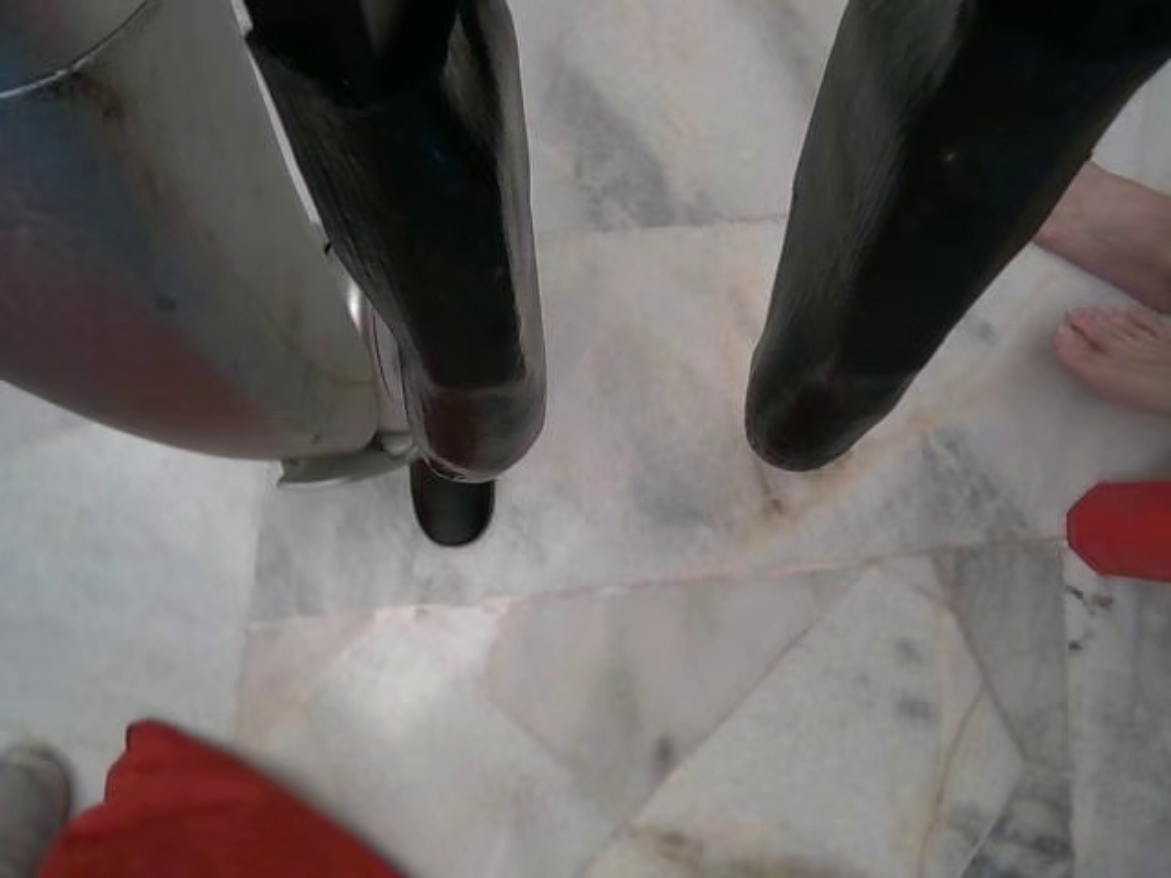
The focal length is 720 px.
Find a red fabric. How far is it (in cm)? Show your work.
Pixel: (1120, 525)
Edges: (1118, 485), (1118, 575)
Apparent span = 575 - 485 = 90 px
True span ≈ 7.9 cm
Depth = focal length * true span / apparent span = 720 * 7.9 / 90 = 63.2 cm
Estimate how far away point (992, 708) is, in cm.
63.4
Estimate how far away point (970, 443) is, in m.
0.66
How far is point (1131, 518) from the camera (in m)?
0.59
